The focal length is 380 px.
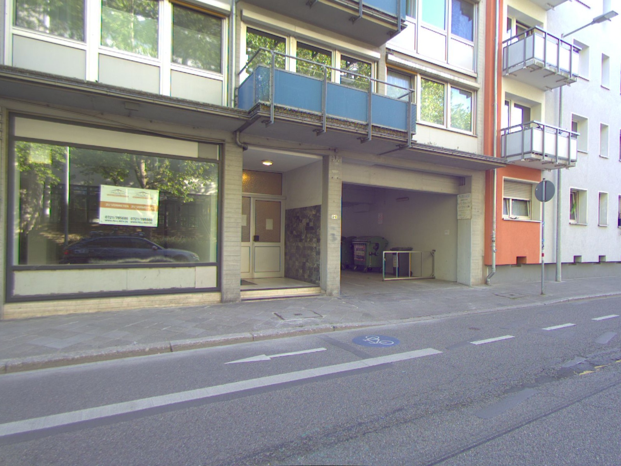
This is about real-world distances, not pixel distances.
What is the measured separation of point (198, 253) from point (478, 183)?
8793 mm

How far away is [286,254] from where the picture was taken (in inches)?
451

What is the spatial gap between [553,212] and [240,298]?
1198 cm

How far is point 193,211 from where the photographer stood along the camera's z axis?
10.2 metres

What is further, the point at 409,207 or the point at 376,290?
the point at 409,207

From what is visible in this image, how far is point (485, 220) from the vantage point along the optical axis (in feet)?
39.6

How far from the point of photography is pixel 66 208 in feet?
59.5

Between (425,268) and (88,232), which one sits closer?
(425,268)

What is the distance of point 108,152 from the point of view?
7.70 m

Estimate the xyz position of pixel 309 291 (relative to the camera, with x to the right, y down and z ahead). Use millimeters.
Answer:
(-26, 1406, 9506)

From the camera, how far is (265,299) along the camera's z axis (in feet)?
27.9

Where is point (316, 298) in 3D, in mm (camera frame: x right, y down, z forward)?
(156, 1443, 8782)

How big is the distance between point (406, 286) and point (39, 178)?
10776mm

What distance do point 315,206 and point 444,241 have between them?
18.2 ft

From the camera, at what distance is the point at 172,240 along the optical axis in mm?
13803

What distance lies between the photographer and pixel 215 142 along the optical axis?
8.26 meters

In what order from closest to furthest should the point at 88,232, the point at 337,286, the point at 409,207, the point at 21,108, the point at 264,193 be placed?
the point at 21,108
the point at 337,286
the point at 264,193
the point at 409,207
the point at 88,232

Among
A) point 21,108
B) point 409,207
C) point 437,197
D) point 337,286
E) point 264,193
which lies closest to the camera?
point 21,108

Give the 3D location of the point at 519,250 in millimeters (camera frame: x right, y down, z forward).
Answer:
(7206, 576, 12840)

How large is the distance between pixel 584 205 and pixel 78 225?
22.6 m

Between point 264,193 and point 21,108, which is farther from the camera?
point 264,193

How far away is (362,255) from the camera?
15.3 m

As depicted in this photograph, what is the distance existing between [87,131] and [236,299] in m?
4.17
